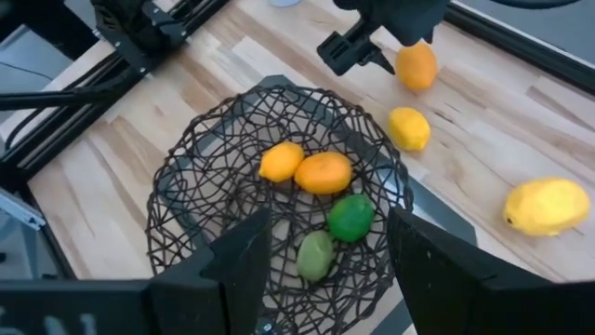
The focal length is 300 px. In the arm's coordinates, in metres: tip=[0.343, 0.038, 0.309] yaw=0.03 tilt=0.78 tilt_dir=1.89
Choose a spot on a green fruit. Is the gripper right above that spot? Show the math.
Green fruit: at (351, 212)
Going straight down, the gripper lands at: (374, 272)
Error right in the image ≈ -0.019 m
Error up in the image ≈ 0.067 m
Image right, in the arm's axes = (cos(yaw), sin(yaw)) = (cos(0.03), sin(0.03)) = (1.000, 0.030)
Image up, in the arm's axes = (-sin(yaw), cos(yaw)) = (-0.030, 1.000)
Move = error right × image right + error up × image up = -0.019 × (1.000, 0.030) + 0.067 × (-0.030, 1.000) = (-0.021, 0.066) m
New position = tip + move = (0.343, 0.038) + (-0.021, 0.066) = (0.322, 0.104) m
Distance to move = √((-0.021)² + 0.066²) = 0.069 m
Lined up (within 0.02 m)? 0.069 ≥ 0.02, so no
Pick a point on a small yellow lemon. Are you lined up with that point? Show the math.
Small yellow lemon: at (284, 156)
Going straight down, the gripper lands at: (374, 272)
Error right in the image ≈ -0.107 m
Error up in the image ≈ 0.150 m
Image right, in the arm's axes = (cos(yaw), sin(yaw)) = (cos(0.03), sin(0.03)) = (1.000, 0.030)
Image up, in the arm's axes = (-sin(yaw), cos(yaw)) = (-0.030, 1.000)
Move = error right × image right + error up × image up = -0.107 × (1.000, 0.030) + 0.150 × (-0.030, 1.000) = (-0.112, 0.147) m
New position = tip + move = (0.343, 0.038) + (-0.112, 0.147) = (0.231, 0.185) m
Distance to move = √((-0.112)² + 0.147²) = 0.185 m
Lined up (within 0.02 m)? 0.185 ≥ 0.02, so no
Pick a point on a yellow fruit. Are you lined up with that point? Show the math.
Yellow fruit: at (546, 207)
Going straight down, the gripper lands at: (374, 272)
Error right in the image ≈ 0.192 m
Error up in the image ≈ 0.061 m
Image right, in the arm's axes = (cos(yaw), sin(yaw)) = (cos(0.03), sin(0.03)) = (1.000, 0.030)
Image up, in the arm's axes = (-sin(yaw), cos(yaw)) = (-0.030, 1.000)
Move = error right × image right + error up × image up = 0.192 × (1.000, 0.030) + 0.061 × (-0.030, 1.000) = (0.190, 0.067) m
New position = tip + move = (0.343, 0.038) + (0.190, 0.067) = (0.533, 0.105) m
Distance to move = √(0.190² + 0.067²) = 0.201 m
Lined up (within 0.02 m)? 0.201 ≥ 0.02, so no
